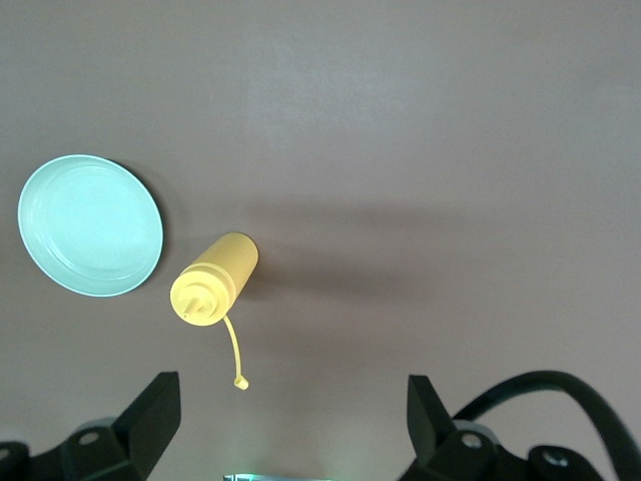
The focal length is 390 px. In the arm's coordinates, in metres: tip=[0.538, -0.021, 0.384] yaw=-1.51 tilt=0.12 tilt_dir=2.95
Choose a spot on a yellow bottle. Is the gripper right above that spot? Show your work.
Yellow bottle: at (205, 290)
Spot straight below the gripper: (320, 221)
Error right in the picture ≈ -0.110 m
Error up in the picture ≈ -0.037 m
Picture right, in the arm's axes = (cos(yaw), sin(yaw)) = (cos(-1.51), sin(-1.51)) = (0.061, -0.998)
Picture up, in the arm's axes = (-sin(yaw), cos(yaw)) = (0.998, 0.061)
Move = error right · picture right + error up · picture up = -0.110 · (0.061, -0.998) + (-0.037) · (0.998, 0.061) = (-0.044, 0.108) m
Goal = tip + move = (0.538, -0.021) + (-0.044, 0.108) = (0.494, 0.087) m
Distance to move = √((-0.044)² + 0.108²) = 0.117 m
Lined up (within 0.02 m)? 0.117 ≥ 0.02, so no
